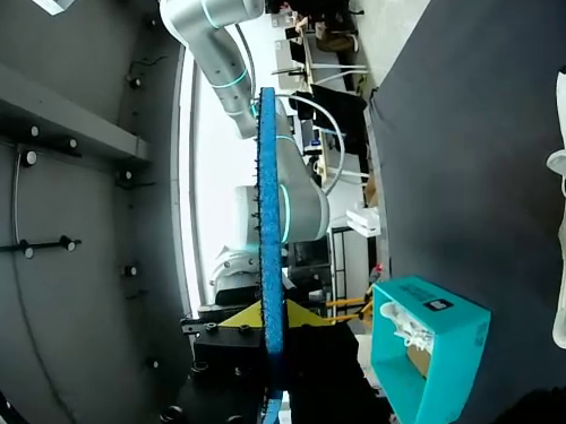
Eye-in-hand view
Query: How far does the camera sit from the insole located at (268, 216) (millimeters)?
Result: I'd estimate 76 millimeters.
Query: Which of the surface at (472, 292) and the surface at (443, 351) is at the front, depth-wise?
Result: The surface at (443, 351) is in front.
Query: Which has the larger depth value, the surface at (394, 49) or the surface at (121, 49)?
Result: The surface at (121, 49) is deeper.
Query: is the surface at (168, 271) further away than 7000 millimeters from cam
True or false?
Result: False
